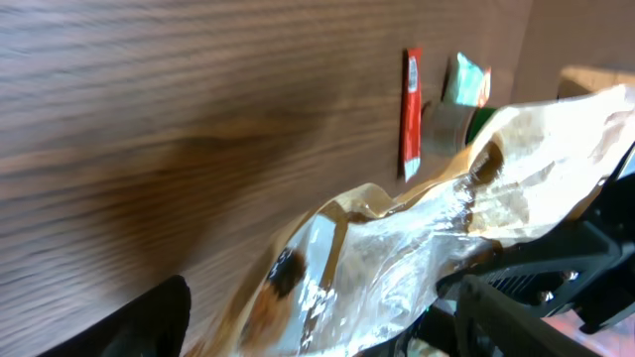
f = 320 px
How far is the bag near (397, 247) beyond where the jaws currently end, along the gripper axis? No need to be exact. Answer: Approx. 3 cm.
Tell me how much farther the gripper must advance to line up with the red packet near (411, 113). No need to be exact. Answer: Approx. 28 cm.
Does the ray from the fingers go within 4.5 cm of the red packet near (411, 113)? Yes or no? Answer: No.
Could you tell me how far to the left or right the bag near (397, 247) is from the fingers? No need to be exact. Answer: 3 cm to the right.
Robot self-check: advance 80 cm in gripper direction; still short of the green packet near (467, 84)? Yes or no? Answer: No.
